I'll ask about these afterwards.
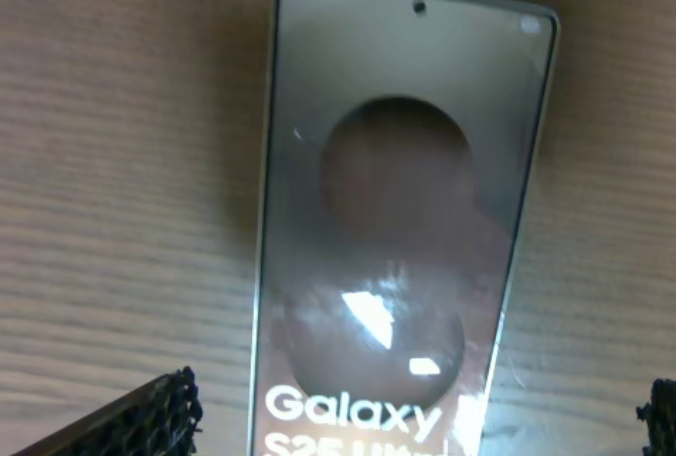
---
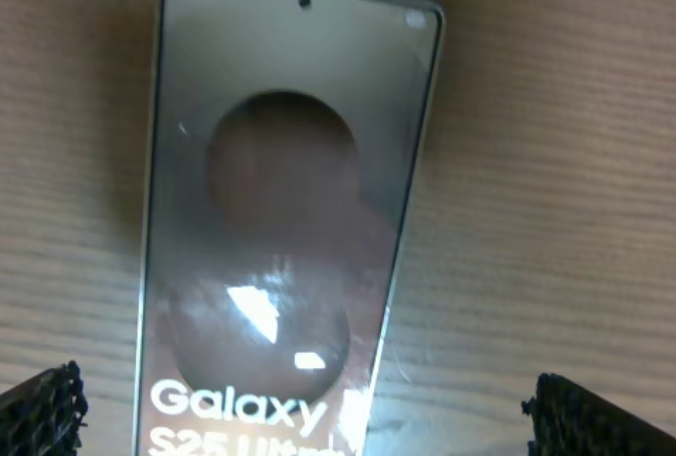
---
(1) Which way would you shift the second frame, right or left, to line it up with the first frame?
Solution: Right
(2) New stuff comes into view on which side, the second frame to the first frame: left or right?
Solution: Left
